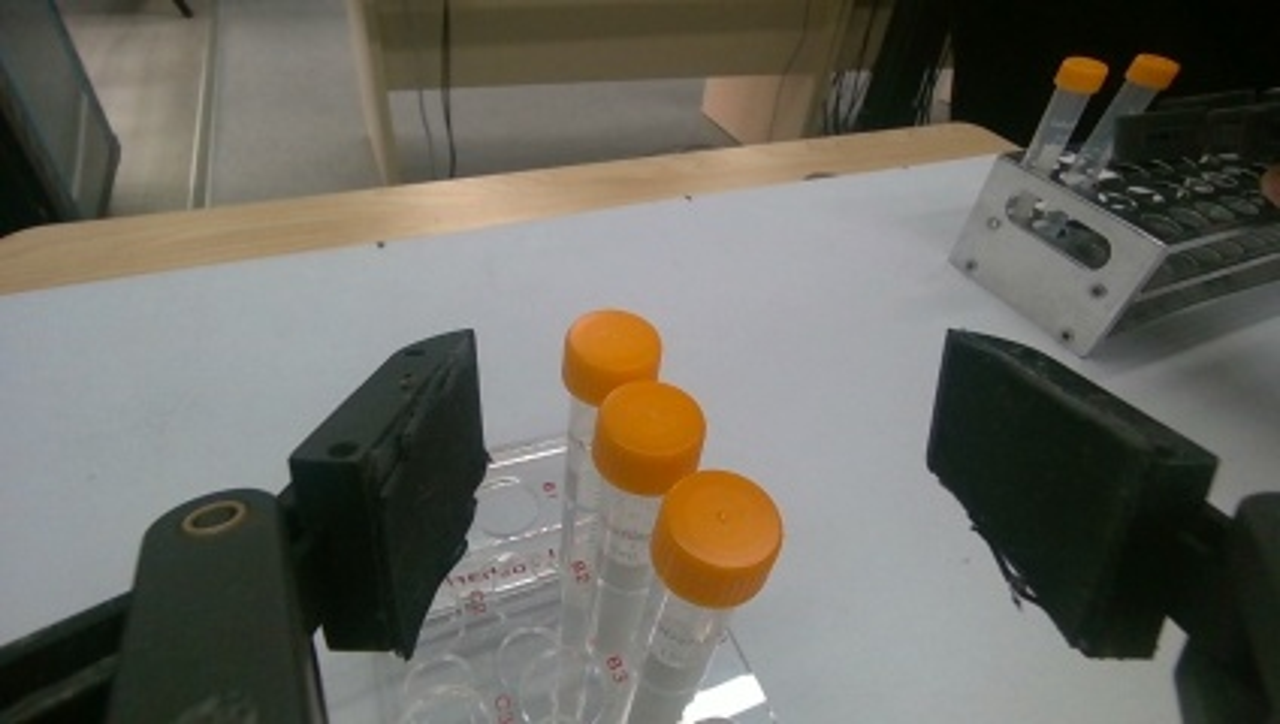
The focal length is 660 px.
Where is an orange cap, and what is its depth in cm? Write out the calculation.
Position in the image: (716, 529)
Endpoints: (685, 599), (744, 480)
Size in pixels = √((744 - 685)² + (599 - 480)²) = 133 px
Real size ≈ 2.2 cm
Depth = focal length · real size / size in pixels = 660 · 2.2 / 133 = 10.9 cm
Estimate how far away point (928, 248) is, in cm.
42.7
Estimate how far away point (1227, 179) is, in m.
0.375
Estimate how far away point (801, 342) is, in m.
0.341
